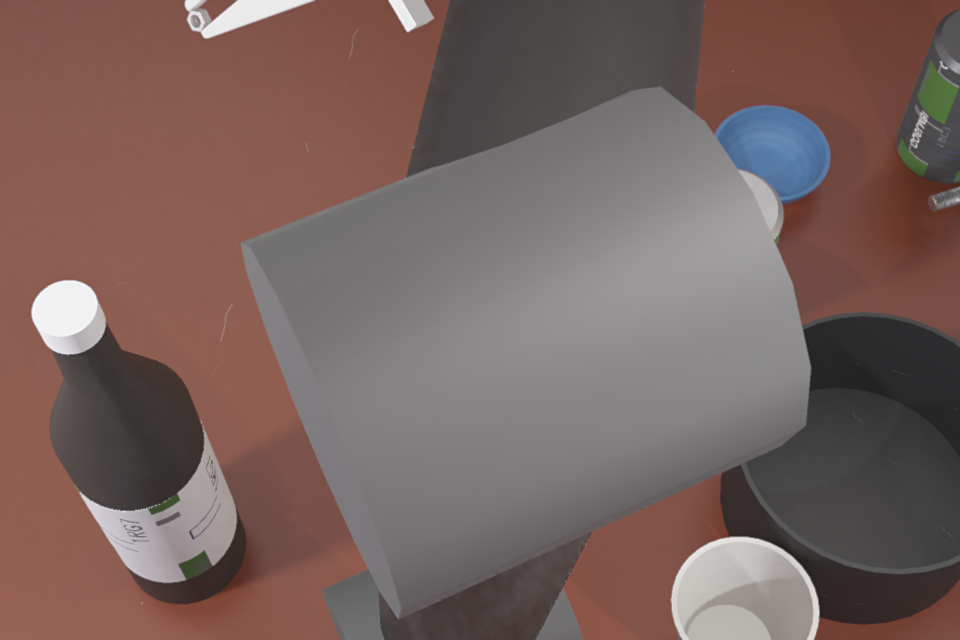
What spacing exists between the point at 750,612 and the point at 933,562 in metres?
0.12

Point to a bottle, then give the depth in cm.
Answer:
(138, 454), 77.0 cm

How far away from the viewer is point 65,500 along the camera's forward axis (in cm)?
97.5

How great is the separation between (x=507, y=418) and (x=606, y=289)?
0.110 feet

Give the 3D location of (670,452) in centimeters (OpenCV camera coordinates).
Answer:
(4.1, 2.8, 32.1)

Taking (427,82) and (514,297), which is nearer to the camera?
(514,297)

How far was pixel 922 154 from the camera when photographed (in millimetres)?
1066

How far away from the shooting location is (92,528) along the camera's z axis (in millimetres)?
965

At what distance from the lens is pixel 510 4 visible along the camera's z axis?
0.37m

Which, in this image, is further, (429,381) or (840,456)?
(840,456)

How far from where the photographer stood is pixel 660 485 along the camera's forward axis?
1.077ft

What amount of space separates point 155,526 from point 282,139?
0.38 meters

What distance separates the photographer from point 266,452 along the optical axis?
0.99m

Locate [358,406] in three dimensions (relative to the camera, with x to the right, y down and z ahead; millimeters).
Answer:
(-24, 17, 296)

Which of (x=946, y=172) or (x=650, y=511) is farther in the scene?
(x=946, y=172)

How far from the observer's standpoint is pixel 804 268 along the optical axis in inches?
41.43

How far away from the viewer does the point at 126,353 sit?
2.503 feet

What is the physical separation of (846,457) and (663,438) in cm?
69.1
